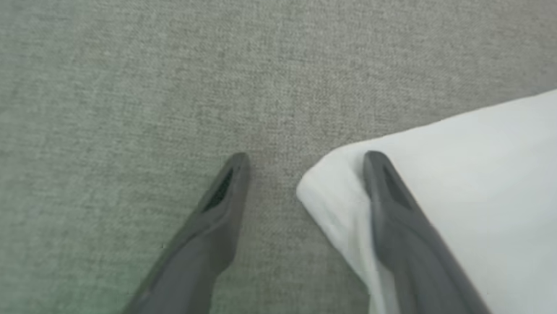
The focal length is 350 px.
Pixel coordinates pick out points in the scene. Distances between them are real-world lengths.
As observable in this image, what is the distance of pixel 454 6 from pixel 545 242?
92 millimetres

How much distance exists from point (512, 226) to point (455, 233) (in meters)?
0.019

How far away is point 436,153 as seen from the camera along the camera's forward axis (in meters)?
0.105

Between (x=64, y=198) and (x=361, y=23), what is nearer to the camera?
(x=64, y=198)

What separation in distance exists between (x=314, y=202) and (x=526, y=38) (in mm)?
111

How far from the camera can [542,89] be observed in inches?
4.73

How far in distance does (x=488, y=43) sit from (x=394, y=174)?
0.250ft

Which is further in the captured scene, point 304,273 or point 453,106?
point 453,106

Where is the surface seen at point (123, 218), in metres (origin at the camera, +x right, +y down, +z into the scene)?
(-0.039, 0.015, 0.090)

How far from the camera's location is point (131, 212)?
0.091 metres

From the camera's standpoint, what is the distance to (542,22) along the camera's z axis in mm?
135

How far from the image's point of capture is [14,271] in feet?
0.277

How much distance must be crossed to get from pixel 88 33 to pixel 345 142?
3.32 inches

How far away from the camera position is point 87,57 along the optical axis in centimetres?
10.5

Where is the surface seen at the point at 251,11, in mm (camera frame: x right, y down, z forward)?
(-9, -49, 117)

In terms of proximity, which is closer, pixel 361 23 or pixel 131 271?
pixel 131 271

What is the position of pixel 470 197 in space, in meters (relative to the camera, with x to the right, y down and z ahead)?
(0.057, 0.012, 0.100)

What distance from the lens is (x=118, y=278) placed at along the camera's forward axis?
8.6 centimetres

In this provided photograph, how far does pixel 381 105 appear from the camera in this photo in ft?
0.358

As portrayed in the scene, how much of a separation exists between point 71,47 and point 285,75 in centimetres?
6.4

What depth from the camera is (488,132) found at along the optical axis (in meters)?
0.109
